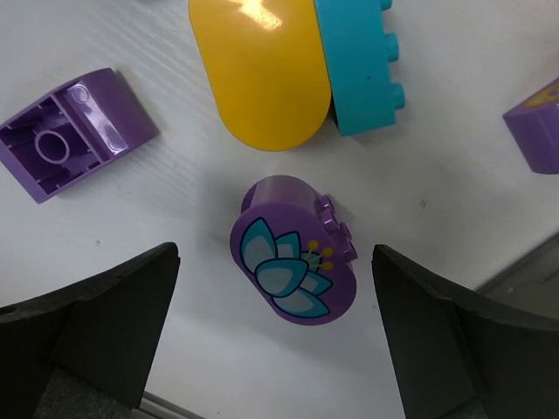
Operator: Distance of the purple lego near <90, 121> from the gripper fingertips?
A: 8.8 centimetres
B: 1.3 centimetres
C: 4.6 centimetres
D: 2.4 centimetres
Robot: A
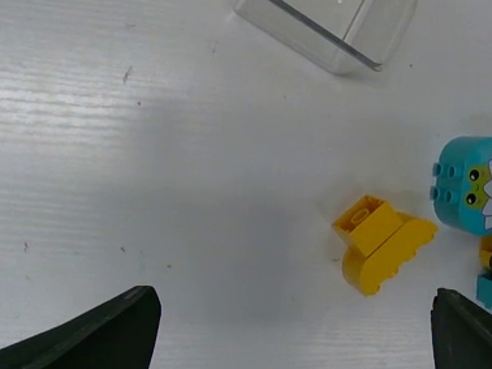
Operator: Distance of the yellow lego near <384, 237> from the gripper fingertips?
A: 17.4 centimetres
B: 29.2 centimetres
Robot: A
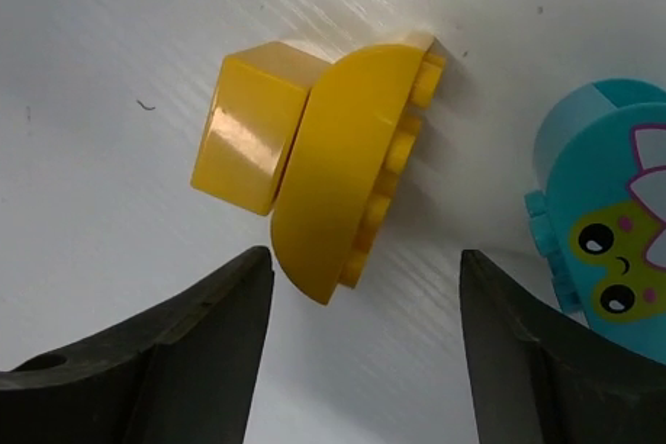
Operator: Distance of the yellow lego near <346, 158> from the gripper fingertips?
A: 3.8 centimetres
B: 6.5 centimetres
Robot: A
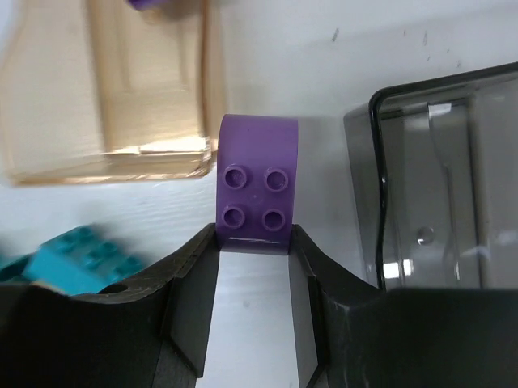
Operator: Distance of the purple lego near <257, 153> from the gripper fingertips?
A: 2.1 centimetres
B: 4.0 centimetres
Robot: B
